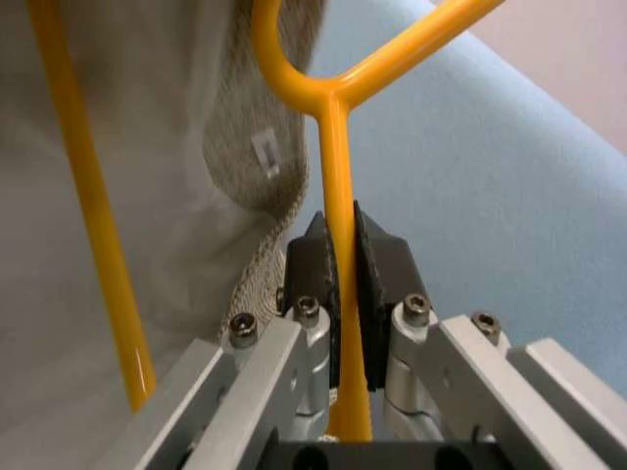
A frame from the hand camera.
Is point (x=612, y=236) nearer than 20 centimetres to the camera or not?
No.
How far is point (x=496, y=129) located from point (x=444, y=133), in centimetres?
Approximately 6.7 centimetres.
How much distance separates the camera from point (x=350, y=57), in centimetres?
Close to 50.6 centimetres.
